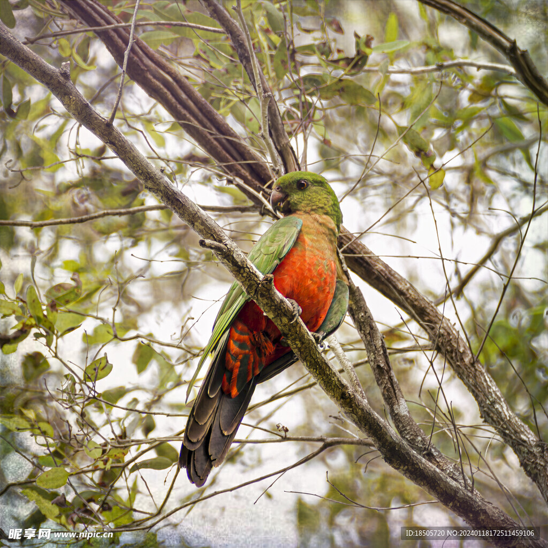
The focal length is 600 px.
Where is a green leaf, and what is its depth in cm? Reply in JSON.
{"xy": [152, 464], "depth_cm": 81.2}
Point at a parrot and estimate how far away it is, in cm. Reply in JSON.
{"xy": [255, 331], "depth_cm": 72.1}
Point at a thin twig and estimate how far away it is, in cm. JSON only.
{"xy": [522, 241], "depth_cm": 71.7}
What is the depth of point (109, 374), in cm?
84.4
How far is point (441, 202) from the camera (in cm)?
99.1
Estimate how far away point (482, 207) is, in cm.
98.8
